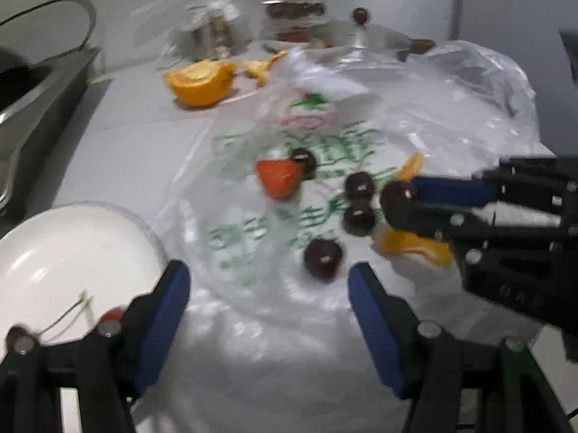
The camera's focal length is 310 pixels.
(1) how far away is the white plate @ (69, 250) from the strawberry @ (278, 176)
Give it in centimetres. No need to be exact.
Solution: About 18 centimetres
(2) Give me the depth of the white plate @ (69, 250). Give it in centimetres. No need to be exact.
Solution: About 21 centimetres
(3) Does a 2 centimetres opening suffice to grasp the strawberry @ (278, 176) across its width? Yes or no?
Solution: No
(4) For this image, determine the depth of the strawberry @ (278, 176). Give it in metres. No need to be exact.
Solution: About 0.24 metres
